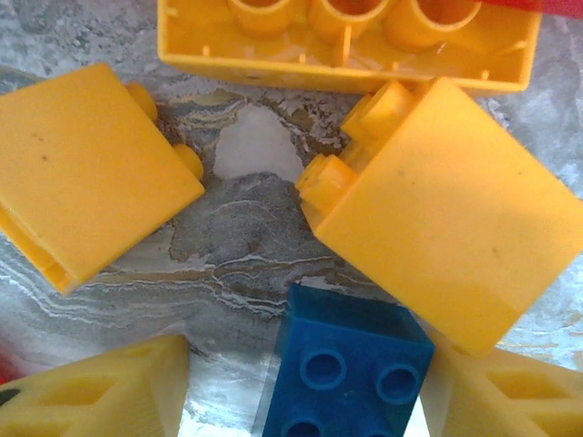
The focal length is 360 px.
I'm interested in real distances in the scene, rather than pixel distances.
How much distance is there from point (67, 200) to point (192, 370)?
0.191 feet

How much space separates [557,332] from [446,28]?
8.8cm

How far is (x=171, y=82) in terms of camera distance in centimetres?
8.1

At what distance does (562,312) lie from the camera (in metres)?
0.10

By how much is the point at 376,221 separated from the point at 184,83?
55mm

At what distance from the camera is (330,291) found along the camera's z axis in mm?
92

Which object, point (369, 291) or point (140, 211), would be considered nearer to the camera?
point (140, 211)

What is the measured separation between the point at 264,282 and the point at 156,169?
39mm

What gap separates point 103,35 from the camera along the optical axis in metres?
0.08

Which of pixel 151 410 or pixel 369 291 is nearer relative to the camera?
pixel 151 410

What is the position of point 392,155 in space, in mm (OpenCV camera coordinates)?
(15, -10, 55)

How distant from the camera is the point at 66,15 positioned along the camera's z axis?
0.252 ft

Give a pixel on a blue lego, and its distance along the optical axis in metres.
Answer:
(351, 365), 0.075 metres

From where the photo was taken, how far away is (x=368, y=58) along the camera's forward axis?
0.08m

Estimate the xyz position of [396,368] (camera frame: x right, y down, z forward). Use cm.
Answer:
(2.1, 3.1, 7.3)

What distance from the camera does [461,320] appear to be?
0.06 meters

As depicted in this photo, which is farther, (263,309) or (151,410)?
(263,309)

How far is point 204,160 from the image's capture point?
0.08 meters
